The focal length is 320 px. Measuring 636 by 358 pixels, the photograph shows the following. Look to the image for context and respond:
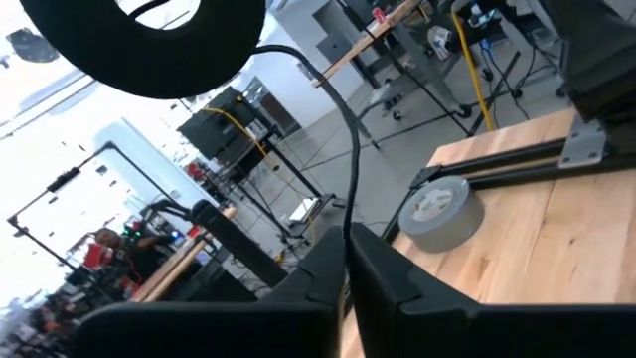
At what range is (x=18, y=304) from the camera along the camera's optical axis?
3395 mm

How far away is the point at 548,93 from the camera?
1.984 meters

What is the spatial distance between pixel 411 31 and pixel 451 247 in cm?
264.8

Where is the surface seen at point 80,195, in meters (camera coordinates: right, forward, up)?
(-2.449, 3.258, -0.136)

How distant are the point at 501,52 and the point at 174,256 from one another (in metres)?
3.338

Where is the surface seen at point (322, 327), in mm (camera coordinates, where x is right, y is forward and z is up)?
(0, 34, -16)

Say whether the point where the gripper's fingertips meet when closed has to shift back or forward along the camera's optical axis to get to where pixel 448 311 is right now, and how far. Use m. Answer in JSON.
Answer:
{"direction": "back", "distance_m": 0.064}

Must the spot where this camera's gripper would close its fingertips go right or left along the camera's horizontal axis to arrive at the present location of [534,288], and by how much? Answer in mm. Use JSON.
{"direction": "right", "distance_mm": 236}

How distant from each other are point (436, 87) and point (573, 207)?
7.854ft

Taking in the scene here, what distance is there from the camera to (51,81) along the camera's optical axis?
3021 mm

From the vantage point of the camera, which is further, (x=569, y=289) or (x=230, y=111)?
(x=230, y=111)

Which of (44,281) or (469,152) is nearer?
(469,152)

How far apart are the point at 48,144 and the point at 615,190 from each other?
450.5cm

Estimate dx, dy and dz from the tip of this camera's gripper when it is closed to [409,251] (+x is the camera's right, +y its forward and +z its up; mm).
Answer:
(151, 470, -105)

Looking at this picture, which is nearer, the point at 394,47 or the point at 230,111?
the point at 230,111

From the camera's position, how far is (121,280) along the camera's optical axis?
296.0 centimetres

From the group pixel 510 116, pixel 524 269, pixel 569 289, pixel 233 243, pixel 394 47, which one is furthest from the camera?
pixel 394 47

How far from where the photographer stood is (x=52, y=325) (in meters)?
3.493

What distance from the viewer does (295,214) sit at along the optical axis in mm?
3162

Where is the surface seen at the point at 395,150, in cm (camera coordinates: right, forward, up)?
(71.2, 308.6, 30.0)

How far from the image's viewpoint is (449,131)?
2572 millimetres

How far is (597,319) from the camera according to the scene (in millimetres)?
34

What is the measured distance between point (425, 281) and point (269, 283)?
197.3cm

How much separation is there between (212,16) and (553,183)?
1.719ft

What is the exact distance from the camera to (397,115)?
146.33 inches

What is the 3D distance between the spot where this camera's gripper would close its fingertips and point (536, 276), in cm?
37.5

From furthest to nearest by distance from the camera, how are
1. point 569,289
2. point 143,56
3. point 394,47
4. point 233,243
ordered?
point 394,47 > point 233,243 > point 569,289 > point 143,56
